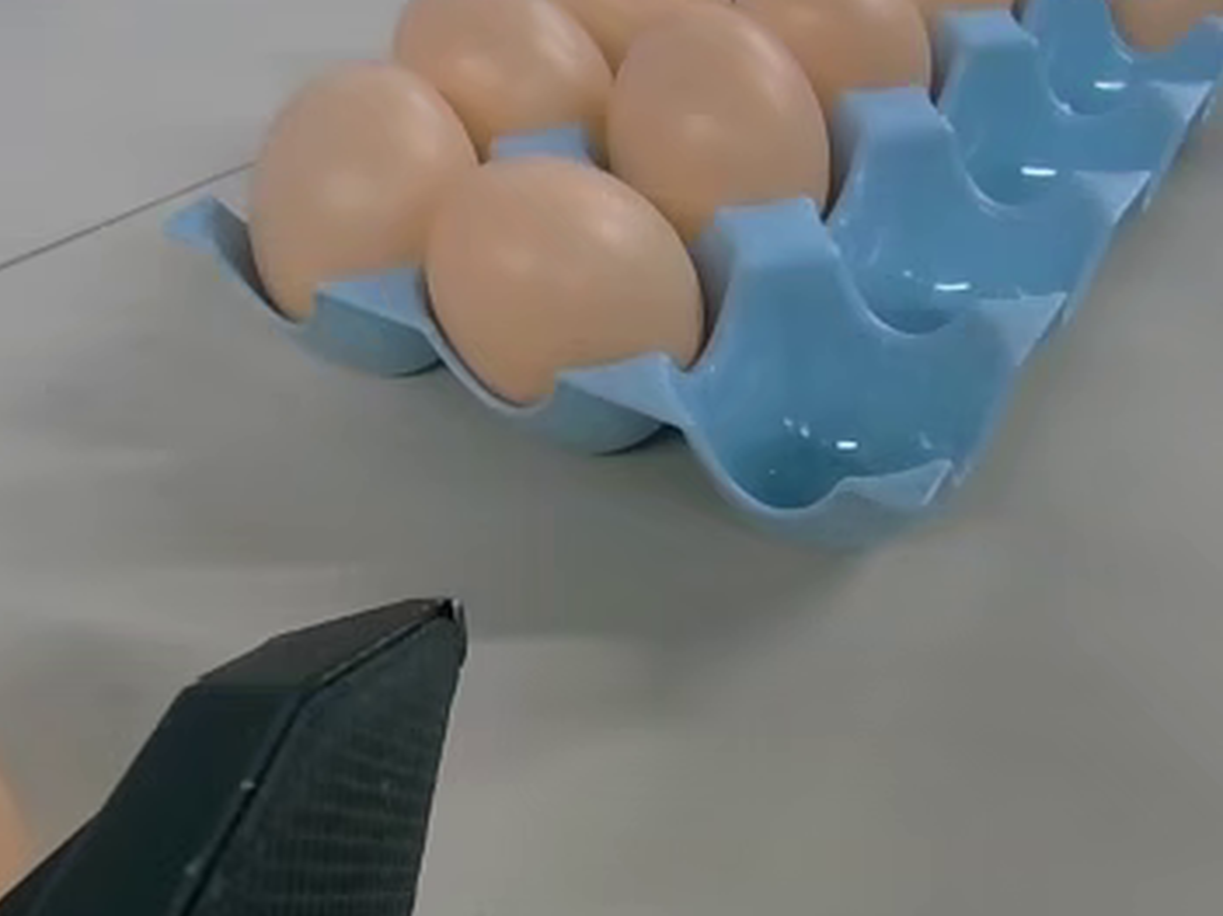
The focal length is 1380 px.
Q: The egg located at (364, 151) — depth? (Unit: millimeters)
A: Approx. 222 mm
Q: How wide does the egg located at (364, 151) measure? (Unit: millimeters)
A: Approx. 38 mm
